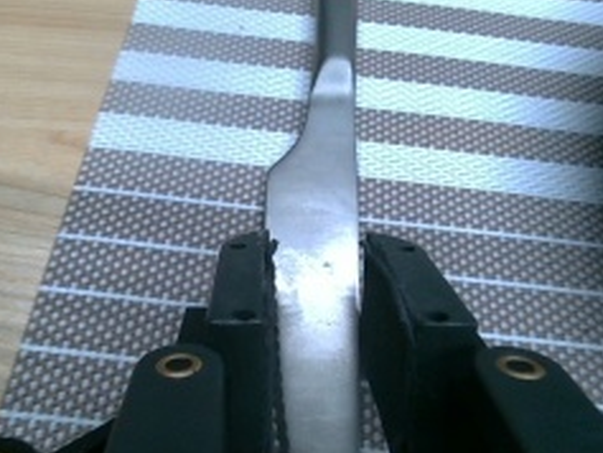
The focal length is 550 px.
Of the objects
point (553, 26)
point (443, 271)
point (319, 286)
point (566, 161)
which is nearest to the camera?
point (319, 286)

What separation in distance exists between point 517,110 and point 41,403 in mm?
134

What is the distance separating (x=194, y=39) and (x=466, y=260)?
0.093 meters

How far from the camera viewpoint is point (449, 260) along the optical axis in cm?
12.4

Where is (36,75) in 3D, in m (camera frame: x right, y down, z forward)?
(-0.069, -0.039, 0.140)

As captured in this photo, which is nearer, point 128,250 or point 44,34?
point 128,250

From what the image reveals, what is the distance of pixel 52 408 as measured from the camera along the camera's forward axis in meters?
0.097

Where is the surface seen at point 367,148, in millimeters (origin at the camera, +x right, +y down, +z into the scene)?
(16, -19, 138)

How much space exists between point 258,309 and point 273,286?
20mm

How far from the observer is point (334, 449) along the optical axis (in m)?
0.085

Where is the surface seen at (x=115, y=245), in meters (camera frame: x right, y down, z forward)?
(-0.040, 0.004, 0.117)

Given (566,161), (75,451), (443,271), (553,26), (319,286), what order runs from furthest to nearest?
1. (553,26)
2. (566,161)
3. (443,271)
4. (319,286)
5. (75,451)

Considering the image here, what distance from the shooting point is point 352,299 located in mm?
98

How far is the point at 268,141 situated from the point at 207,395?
85mm

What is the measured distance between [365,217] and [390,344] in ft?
0.130

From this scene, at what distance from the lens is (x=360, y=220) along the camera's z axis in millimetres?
114

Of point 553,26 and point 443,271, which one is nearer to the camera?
point 443,271

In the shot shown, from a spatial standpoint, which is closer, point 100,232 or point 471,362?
point 471,362

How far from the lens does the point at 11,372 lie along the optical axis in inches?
3.94

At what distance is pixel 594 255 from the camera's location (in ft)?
0.424

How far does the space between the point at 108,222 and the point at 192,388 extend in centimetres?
6.7

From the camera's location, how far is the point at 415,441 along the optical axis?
7.4 cm

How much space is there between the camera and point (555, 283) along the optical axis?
4.88 inches
